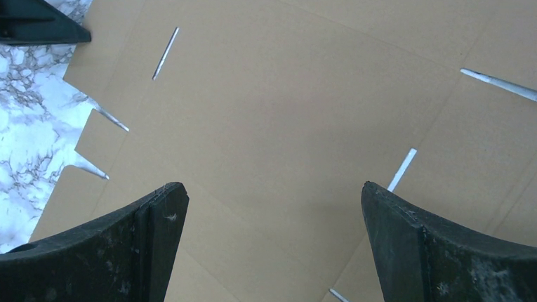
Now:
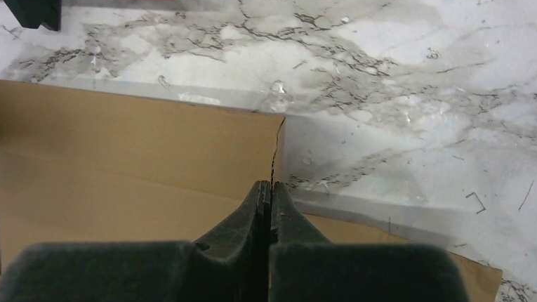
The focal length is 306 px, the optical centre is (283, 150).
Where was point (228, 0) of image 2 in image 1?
out of view
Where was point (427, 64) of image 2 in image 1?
out of view
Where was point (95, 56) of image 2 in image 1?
out of view
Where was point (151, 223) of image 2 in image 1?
[166, 44]
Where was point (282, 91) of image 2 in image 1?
out of view
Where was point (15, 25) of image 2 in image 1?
out of view
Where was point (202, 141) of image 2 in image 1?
out of view
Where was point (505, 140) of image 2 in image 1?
out of view
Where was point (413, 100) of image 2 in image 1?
out of view
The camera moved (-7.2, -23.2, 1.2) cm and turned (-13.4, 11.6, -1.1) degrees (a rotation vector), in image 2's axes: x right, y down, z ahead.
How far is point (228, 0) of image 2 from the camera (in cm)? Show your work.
Match in image 1: out of view, so can't triangulate
Estimated depth ~ 20.4 cm
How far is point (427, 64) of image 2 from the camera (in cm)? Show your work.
Match in image 1: out of view, so can't triangulate
Estimated depth ~ 18.5 cm
